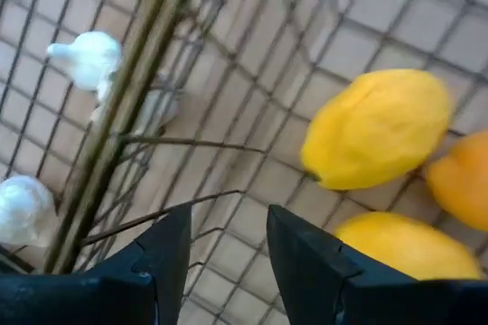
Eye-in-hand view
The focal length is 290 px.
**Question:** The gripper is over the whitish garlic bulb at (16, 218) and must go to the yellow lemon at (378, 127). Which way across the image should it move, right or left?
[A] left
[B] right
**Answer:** B

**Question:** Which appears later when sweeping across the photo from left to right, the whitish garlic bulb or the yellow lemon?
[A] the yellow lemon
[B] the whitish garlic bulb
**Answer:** A

